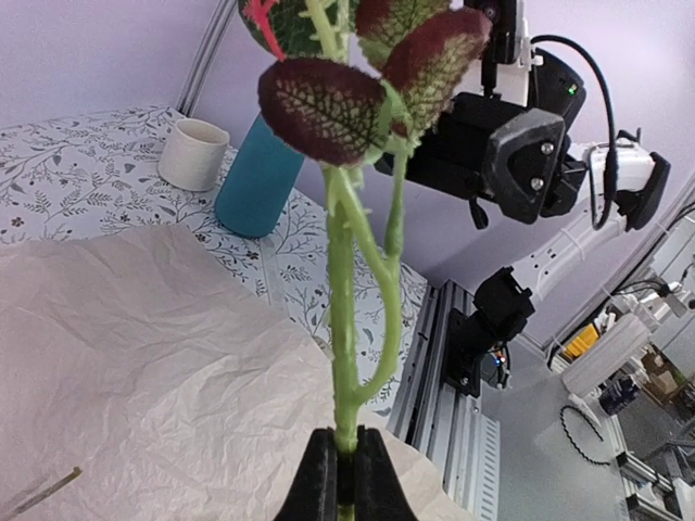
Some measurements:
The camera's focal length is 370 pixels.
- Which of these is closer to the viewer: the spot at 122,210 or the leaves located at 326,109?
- The leaves located at 326,109.
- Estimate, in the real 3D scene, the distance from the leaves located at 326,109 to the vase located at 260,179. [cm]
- Roughly 43.0 centimeters.
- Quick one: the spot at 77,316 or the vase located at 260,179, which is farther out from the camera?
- The vase located at 260,179.
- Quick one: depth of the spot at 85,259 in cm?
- Roughly 32.9 centimeters.
